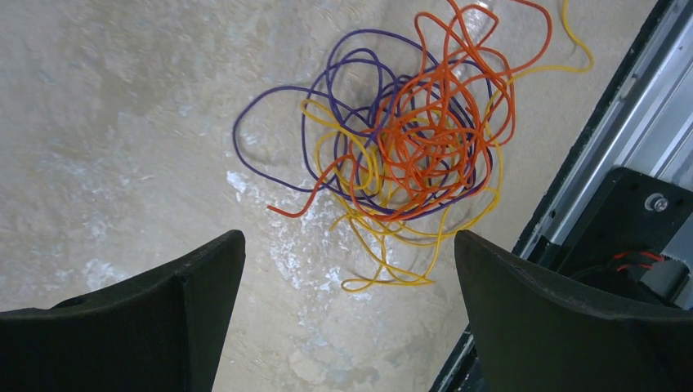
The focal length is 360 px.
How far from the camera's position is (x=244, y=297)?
265 mm

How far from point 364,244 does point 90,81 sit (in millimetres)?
194

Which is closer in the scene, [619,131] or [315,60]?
[315,60]

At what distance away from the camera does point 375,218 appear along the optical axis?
0.235 metres

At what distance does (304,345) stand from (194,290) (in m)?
0.207

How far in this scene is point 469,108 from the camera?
0.219m

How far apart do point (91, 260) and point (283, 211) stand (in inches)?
5.45

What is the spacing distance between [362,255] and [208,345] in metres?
0.156

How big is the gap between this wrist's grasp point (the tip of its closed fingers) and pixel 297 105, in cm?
10.3

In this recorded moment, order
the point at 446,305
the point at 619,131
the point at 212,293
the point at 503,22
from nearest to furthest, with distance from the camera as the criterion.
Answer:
the point at 212,293, the point at 503,22, the point at 619,131, the point at 446,305

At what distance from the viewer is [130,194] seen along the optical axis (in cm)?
22.7

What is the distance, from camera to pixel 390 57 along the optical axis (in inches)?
8.17

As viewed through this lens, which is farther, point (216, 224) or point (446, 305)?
point (446, 305)

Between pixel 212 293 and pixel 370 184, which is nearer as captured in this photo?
pixel 212 293

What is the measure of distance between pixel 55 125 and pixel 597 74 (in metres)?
0.332

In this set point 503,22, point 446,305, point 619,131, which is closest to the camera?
point 503,22

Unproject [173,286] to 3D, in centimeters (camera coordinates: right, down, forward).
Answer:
(-4.6, 2.2, 9.1)

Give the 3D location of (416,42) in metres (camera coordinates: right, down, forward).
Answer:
(0.037, -0.093, 0.205)

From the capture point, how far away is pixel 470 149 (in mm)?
222

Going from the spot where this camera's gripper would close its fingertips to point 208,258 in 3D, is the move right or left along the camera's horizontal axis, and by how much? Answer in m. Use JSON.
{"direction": "left", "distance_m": 0.044}

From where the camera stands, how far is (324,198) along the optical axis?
0.785 ft

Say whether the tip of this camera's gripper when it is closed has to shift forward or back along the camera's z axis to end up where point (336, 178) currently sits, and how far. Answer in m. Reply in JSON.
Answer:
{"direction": "forward", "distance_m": 0.083}

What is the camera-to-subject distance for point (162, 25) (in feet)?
0.630

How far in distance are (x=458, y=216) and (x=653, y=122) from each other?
0.140 m

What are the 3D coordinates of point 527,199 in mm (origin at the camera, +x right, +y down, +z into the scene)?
(124, -2, 252)

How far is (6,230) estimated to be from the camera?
23.0cm

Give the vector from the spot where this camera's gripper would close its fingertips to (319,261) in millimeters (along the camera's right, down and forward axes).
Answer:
(-23, 28, 108)
